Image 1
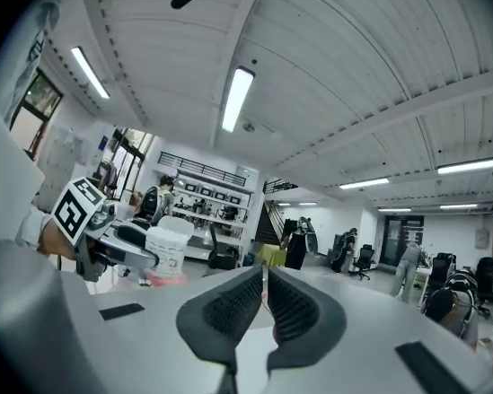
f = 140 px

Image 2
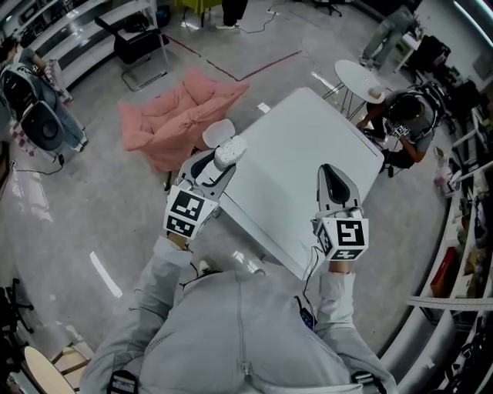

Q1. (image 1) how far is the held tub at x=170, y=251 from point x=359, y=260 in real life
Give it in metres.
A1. 5.87

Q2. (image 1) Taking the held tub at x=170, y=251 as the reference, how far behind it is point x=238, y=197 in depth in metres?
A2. 3.23

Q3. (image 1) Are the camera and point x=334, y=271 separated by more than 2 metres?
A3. yes

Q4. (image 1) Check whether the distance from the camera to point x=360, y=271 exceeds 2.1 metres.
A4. yes

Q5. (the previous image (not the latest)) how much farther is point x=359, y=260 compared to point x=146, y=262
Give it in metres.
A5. 3.48

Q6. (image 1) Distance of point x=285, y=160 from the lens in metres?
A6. 3.63

